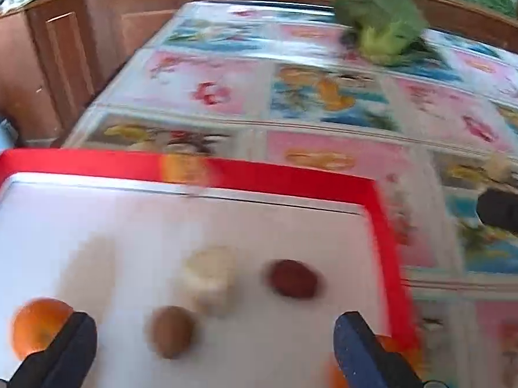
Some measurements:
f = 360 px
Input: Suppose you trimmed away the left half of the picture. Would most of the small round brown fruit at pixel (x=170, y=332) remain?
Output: no
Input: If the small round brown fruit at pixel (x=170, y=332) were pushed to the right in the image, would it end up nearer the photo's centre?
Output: yes
